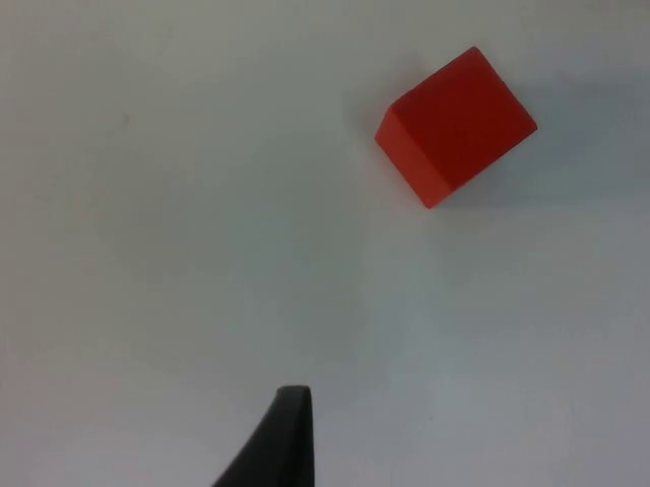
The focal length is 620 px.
Q: Find the true width of the red cube. (in m) Number only.
A: 0.064
